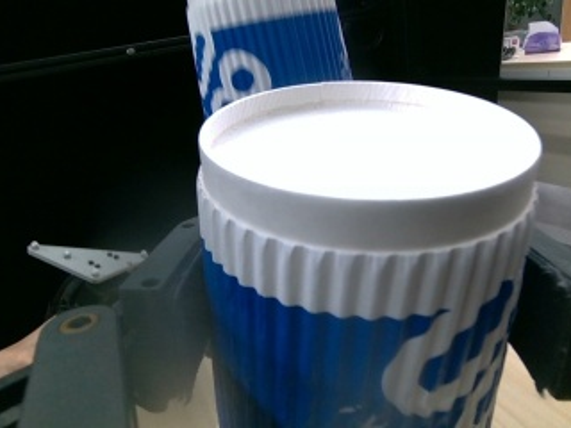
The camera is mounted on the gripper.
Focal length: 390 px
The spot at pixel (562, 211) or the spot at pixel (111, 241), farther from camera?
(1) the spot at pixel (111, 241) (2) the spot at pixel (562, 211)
(2) the spot at pixel (562, 211)
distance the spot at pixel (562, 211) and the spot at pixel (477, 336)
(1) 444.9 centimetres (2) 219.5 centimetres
(2) 219.5 centimetres
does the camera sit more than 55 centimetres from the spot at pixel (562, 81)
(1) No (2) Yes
(2) Yes
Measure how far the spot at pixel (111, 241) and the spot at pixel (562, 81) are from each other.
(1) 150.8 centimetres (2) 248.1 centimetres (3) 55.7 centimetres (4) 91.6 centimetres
(1) 150.8 centimetres
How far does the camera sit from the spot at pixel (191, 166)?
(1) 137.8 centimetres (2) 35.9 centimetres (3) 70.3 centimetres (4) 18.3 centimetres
(1) 137.8 centimetres
